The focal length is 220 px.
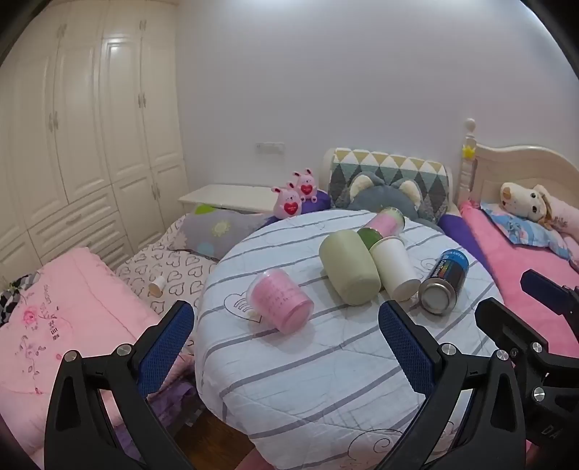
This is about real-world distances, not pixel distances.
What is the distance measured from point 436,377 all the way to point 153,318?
2.405ft

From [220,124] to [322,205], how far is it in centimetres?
112.0

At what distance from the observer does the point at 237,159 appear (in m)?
1.653

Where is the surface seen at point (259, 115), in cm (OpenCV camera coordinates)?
(-18.0, -86.2, 139.8)

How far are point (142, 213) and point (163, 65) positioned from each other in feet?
4.520

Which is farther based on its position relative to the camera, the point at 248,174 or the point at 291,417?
the point at 248,174

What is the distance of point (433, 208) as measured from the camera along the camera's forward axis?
0.961m

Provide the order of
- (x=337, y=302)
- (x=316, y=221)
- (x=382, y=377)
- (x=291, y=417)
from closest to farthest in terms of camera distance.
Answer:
(x=291, y=417) → (x=382, y=377) → (x=337, y=302) → (x=316, y=221)

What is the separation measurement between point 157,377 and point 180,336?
2.7cm

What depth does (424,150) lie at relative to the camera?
3.404ft

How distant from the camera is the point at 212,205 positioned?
1422 millimetres

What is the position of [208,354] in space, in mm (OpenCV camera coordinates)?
(-101, 155, 254)

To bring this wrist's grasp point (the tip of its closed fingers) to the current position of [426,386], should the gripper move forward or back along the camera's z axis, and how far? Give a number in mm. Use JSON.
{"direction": "back", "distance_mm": 74}

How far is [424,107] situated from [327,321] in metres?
1.284

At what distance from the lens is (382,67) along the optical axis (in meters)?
0.905

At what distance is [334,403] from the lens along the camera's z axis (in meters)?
0.182

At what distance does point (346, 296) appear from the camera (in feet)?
0.968

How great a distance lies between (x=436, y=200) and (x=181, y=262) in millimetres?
1421

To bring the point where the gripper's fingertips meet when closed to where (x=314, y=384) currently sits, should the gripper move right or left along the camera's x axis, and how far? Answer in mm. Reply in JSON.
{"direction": "right", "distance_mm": 32}

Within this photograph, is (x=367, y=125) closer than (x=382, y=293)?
No

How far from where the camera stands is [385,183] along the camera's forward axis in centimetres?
99.9

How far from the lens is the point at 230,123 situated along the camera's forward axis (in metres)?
1.524

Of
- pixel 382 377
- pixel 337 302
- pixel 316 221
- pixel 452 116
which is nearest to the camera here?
pixel 382 377

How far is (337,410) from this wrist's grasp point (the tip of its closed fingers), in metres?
0.158

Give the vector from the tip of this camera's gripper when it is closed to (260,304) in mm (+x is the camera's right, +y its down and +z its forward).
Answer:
(-31, 49, 142)

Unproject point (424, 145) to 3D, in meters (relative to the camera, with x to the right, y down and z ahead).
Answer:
(0.801, -0.533, 1.024)

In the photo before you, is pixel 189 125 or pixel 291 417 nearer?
pixel 291 417
